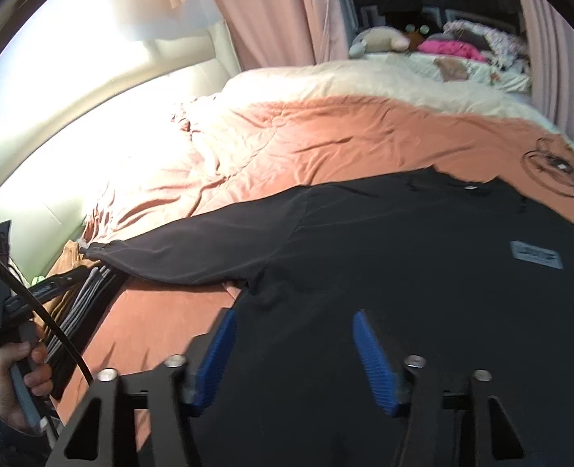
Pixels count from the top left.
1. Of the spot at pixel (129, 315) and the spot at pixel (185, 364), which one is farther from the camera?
The spot at pixel (129, 315)
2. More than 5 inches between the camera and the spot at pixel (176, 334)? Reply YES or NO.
YES
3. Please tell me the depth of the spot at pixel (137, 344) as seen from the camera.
12.4 inches
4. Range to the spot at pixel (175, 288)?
15.9 inches
